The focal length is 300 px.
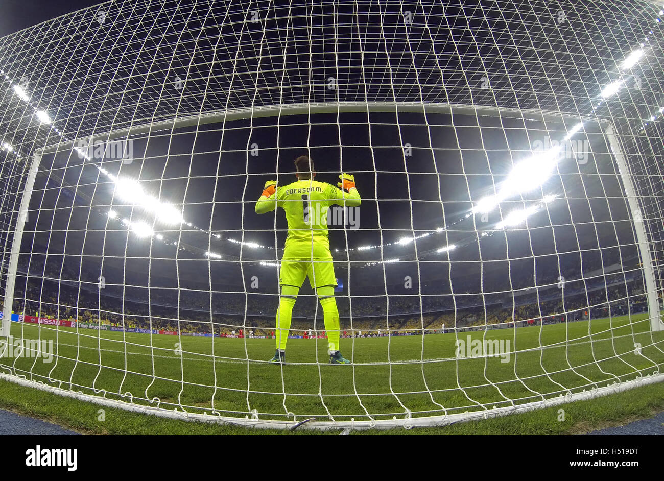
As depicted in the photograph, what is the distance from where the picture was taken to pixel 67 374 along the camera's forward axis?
10.2 ft

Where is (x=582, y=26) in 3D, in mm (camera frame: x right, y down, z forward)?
(2846, -2434, 3396)

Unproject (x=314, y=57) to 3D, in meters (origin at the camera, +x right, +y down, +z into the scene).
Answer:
(-0.26, -2.72, 4.45)

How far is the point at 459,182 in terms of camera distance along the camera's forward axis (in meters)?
18.6

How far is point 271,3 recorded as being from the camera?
311cm

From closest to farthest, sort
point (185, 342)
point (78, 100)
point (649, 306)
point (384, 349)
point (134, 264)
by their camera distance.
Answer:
point (649, 306), point (78, 100), point (384, 349), point (185, 342), point (134, 264)

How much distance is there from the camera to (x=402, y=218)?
725 inches

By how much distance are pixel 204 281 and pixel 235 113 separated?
70.8 ft

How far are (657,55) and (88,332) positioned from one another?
1660 cm

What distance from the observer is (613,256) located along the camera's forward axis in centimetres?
1662

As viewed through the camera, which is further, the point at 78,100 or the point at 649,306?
the point at 78,100

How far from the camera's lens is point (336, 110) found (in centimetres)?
344

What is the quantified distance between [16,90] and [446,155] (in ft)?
47.6

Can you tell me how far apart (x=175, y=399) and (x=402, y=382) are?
2.10 metres

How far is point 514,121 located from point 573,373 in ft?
29.9

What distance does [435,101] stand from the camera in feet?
18.1

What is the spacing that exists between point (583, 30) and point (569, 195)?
16931 mm

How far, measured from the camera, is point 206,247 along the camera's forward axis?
22562 millimetres

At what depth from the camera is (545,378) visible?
294cm

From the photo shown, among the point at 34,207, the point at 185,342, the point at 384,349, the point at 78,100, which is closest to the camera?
the point at 78,100

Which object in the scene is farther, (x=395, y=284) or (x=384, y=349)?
(x=395, y=284)

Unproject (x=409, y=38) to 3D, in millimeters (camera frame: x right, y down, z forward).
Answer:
(839, -2190, 3240)

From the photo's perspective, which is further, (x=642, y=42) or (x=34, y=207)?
(x=34, y=207)
